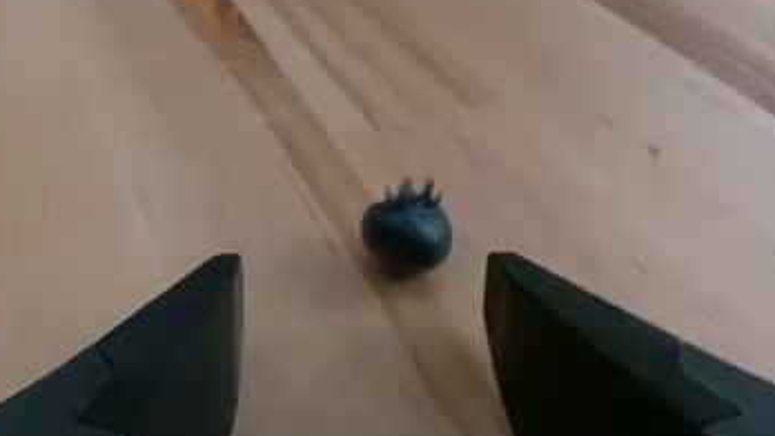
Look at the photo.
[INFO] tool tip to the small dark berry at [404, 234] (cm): 1.0
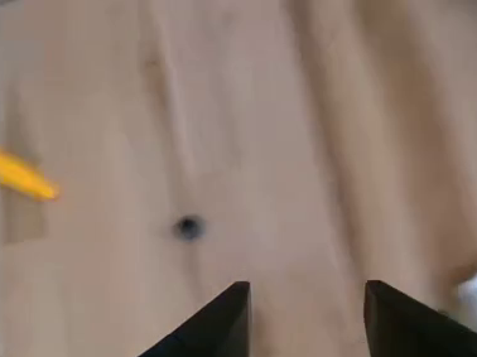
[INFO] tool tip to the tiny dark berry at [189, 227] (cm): 15.6
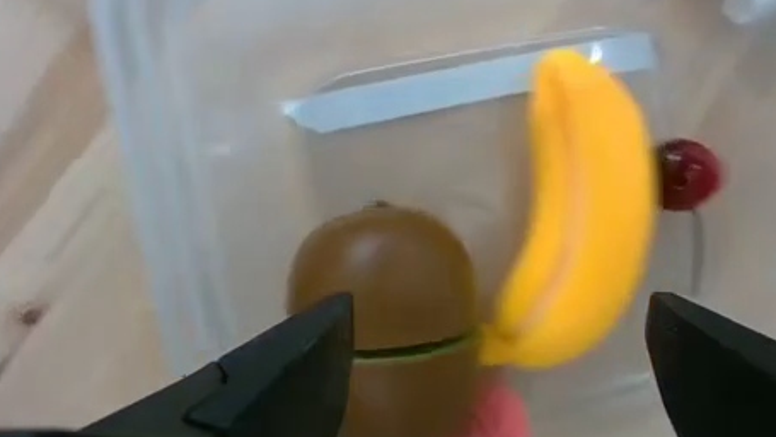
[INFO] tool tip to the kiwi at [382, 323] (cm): 3.8
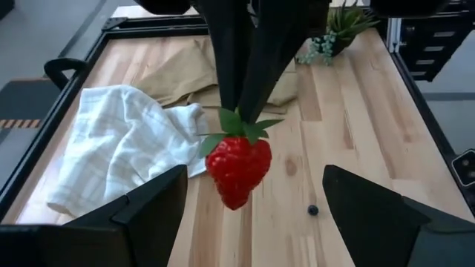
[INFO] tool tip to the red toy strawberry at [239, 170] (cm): 1.4
